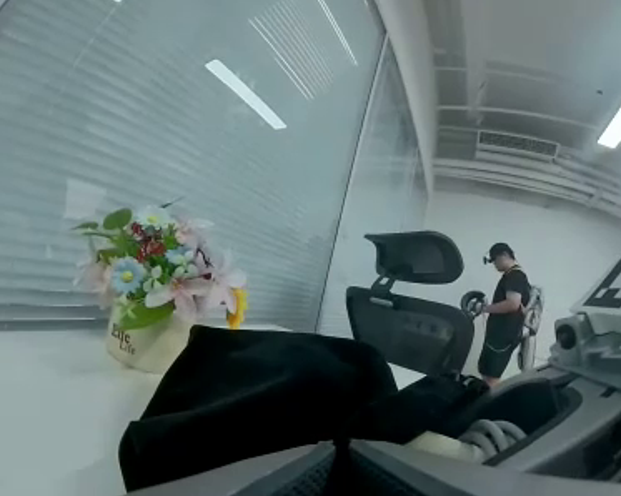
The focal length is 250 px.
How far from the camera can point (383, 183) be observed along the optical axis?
1480mm

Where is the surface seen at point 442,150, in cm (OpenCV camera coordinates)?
(155.0, -125.5, 284.8)

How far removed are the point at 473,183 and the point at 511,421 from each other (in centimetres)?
351.9

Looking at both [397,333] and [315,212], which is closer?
[397,333]

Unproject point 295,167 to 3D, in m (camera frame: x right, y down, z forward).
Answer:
(-0.047, -0.247, 0.782)

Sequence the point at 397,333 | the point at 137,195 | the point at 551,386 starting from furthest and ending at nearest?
the point at 397,333 > the point at 137,195 > the point at 551,386

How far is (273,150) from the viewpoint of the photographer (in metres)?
0.692

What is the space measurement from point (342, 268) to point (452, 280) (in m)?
0.533

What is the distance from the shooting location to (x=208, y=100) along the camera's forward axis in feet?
1.656

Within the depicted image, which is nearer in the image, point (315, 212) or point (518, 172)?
point (315, 212)

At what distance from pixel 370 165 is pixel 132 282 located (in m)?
1.236

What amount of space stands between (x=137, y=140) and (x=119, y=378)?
0.382m

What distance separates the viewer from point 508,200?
2630mm

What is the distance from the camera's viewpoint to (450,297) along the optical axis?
2684 millimetres

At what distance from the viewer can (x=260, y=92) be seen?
2.029ft

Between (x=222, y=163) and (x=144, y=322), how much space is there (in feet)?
1.395

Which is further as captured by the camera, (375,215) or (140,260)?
(375,215)

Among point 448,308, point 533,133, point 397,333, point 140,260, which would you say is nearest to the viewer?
point 140,260

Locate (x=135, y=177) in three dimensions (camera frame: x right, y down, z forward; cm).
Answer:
(-30.0, -13.4, 40.5)

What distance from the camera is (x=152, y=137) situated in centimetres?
42.0

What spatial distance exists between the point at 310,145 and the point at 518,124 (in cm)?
292.1

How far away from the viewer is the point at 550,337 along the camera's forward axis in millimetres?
2011

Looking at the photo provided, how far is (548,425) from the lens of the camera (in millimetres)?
71
